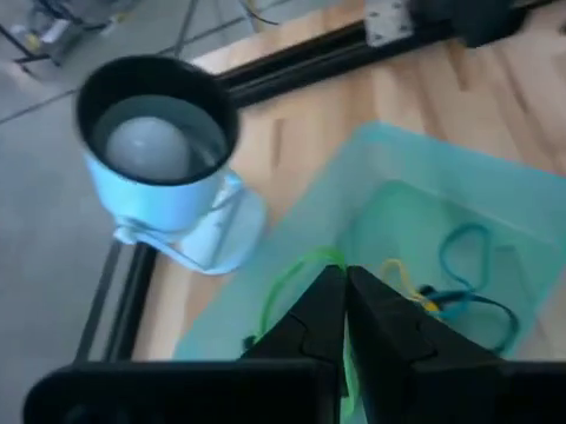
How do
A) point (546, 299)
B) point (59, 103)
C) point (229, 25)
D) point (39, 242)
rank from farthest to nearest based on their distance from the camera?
point (59, 103), point (229, 25), point (39, 242), point (546, 299)

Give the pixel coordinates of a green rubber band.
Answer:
[282, 280]

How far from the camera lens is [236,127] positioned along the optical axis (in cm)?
28.3

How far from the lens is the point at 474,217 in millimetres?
304

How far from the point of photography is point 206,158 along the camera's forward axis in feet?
0.98

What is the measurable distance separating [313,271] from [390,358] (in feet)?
0.92

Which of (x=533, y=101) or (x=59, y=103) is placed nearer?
(x=533, y=101)

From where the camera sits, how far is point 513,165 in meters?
0.31

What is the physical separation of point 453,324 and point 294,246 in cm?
15.8

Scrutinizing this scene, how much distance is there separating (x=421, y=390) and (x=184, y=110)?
30.2cm

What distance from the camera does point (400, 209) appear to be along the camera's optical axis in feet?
1.11

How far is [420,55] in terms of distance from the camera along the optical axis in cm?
43.8

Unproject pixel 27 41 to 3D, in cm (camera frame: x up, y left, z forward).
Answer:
(143.1, 213.6, 334.9)

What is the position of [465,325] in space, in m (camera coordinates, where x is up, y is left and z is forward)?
(-0.082, -0.131, 0.265)

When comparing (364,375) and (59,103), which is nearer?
(364,375)

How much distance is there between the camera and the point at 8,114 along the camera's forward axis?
321.7cm

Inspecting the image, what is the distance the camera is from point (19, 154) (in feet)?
8.98

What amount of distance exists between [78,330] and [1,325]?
0.51 meters
